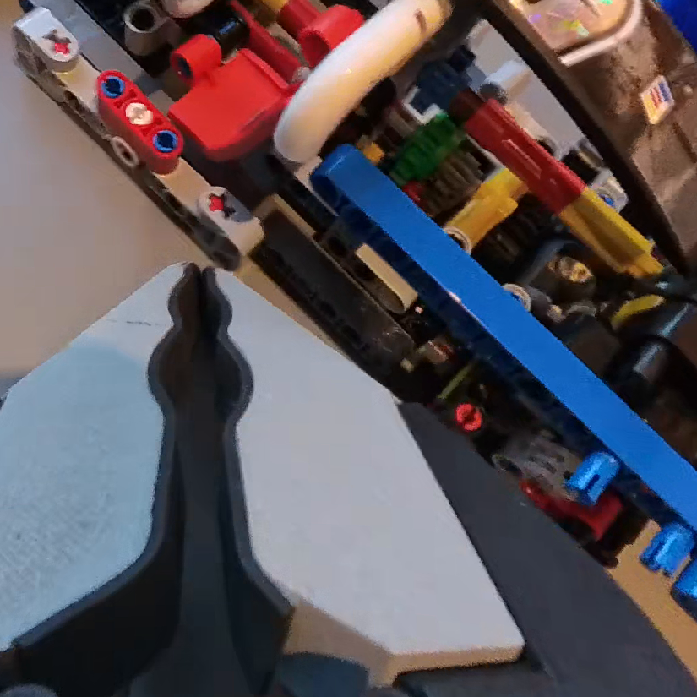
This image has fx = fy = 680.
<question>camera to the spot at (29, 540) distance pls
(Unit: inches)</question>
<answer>2.7 in</answer>
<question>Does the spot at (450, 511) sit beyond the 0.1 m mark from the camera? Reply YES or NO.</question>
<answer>NO</answer>
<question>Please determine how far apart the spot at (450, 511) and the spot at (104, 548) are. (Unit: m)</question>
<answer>0.040 m</answer>
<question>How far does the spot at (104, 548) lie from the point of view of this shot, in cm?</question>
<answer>7.0 cm</answer>
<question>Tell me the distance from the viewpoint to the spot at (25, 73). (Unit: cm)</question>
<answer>14.6 cm</answer>
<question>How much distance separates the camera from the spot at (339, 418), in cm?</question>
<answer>9.5 cm</answer>
